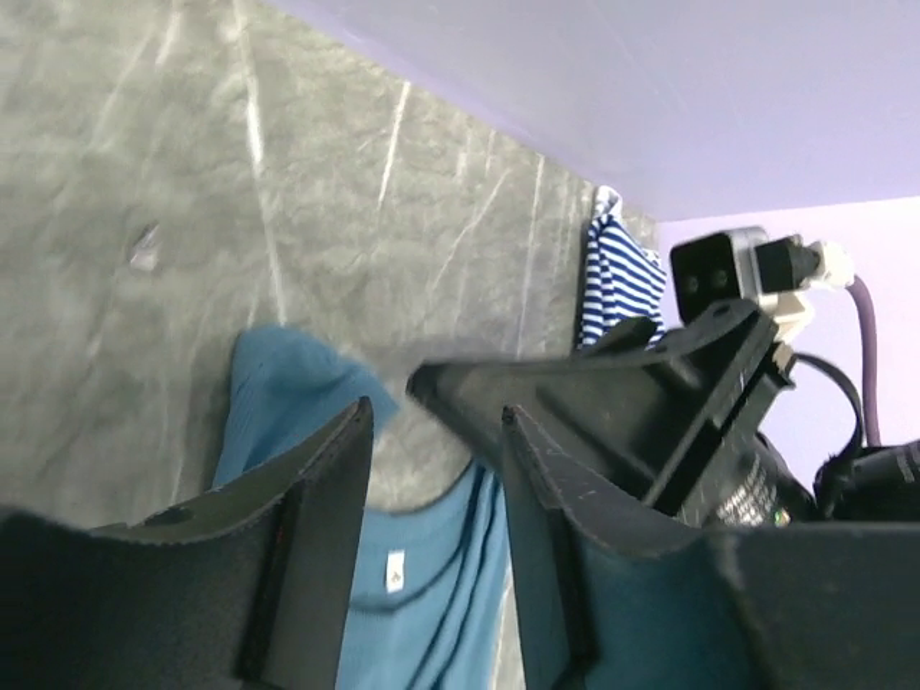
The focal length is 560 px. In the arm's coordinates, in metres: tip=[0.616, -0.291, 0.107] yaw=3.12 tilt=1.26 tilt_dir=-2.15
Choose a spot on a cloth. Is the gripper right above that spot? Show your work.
Cloth: at (420, 628)
Spot straight below the gripper: (258, 407)
Offset right in the picture ≈ 0.112 m
Offset up in the picture ≈ -0.115 m
Picture right, in the arm's axes = (cos(yaw), sin(yaw)) = (cos(3.12), sin(3.12)) = (-1.000, 0.022)
Picture up, in the arm's axes = (-sin(yaw), cos(yaw)) = (-0.022, -1.000)
Move = offset right × picture right + offset up × picture up = 0.112 × (-1.000, 0.022) + (-0.115) × (-0.022, -1.000) = (-0.109, 0.117) m
Goal = tip + move = (0.616, -0.291) + (-0.109, 0.117) = (0.507, -0.174) m
Distance to move = √((-0.109)² + 0.117²) = 0.160 m
Lined up (within 0.02 m)? 0.160 ≥ 0.02, so no
